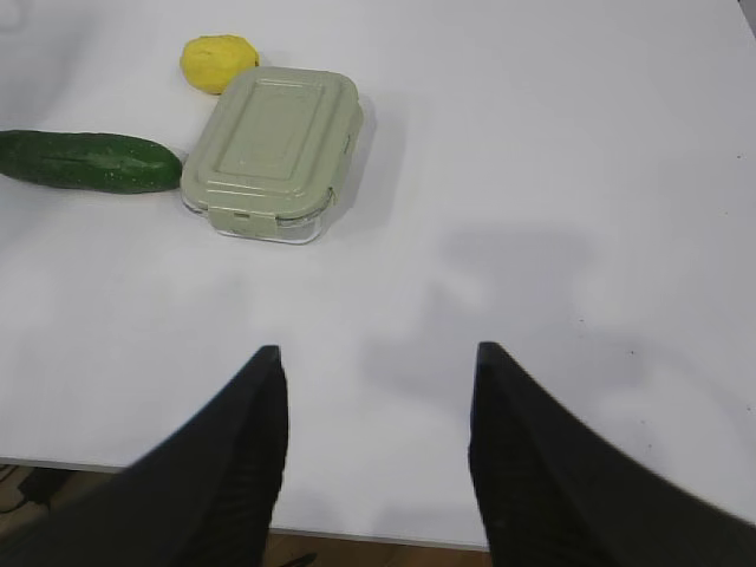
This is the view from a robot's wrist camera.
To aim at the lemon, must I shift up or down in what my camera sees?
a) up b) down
a)
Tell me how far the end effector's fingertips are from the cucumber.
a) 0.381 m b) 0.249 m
a)
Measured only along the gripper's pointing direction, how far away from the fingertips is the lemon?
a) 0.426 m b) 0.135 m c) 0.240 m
a)
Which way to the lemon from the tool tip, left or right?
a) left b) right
a)
